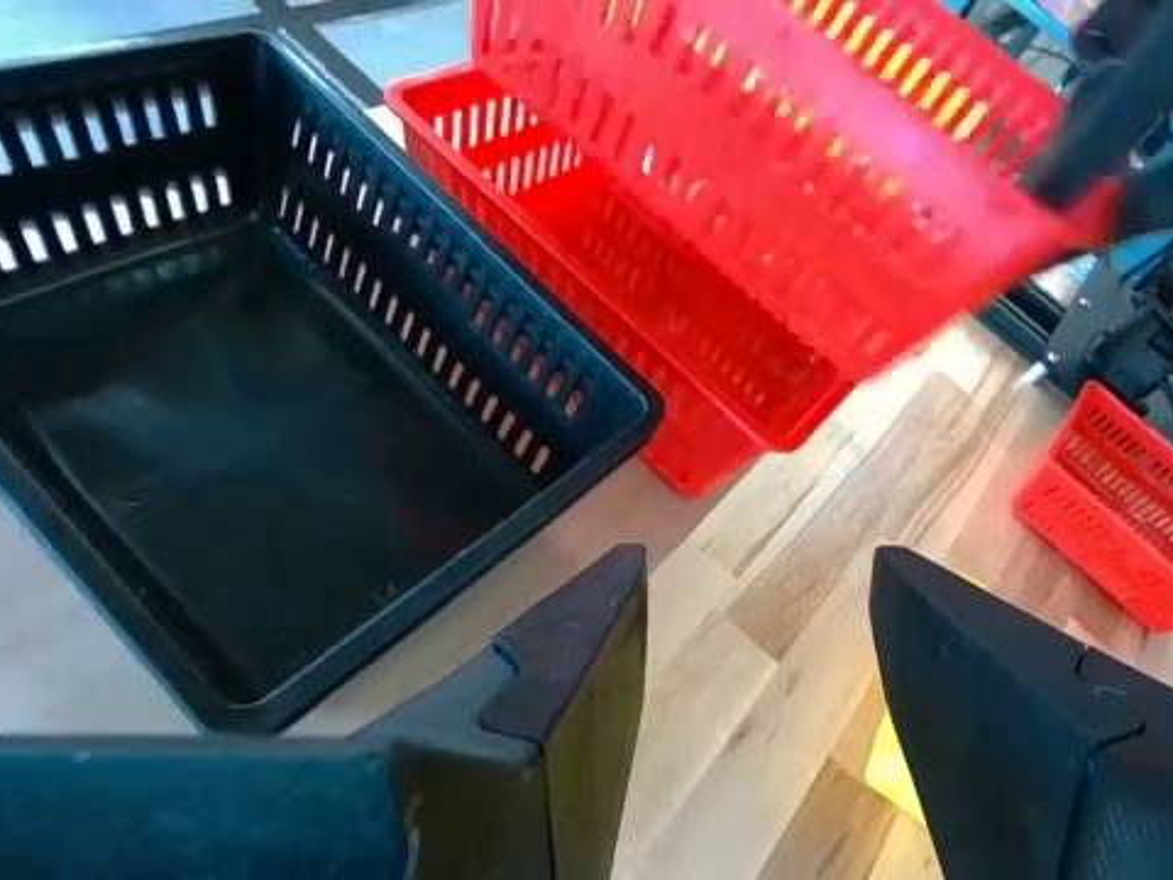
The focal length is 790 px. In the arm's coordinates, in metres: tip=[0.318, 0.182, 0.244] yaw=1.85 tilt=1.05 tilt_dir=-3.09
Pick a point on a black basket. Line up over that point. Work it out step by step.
Black basket: pixel (282, 402)
Where the gripper would land: (574, 790)
Offset right in the picture ≈ -0.093 m
Offset up in the picture ≈ 0.090 m
Picture right, in the arm's axes = (cos(yaw), sin(yaw)) = (cos(1.85), sin(1.85)) = (-0.276, 0.961)
Picture up, in the arm's axes = (-sin(yaw), cos(yaw)) = (-0.961, -0.276)
Move = offset right * picture right + offset up * picture up = -0.093 * (-0.276, 0.961) + 0.090 * (-0.961, -0.276) = (-0.061, -0.114) m
Target = tip + move = (0.318, 0.182) + (-0.061, -0.114) = (0.257, 0.068) m
Distance to move = sqrt((-0.061)^2 + (-0.114)^2) = 0.129 m
Lined up before moving (within 0.02 m)? 0.129 >= 0.02, so no
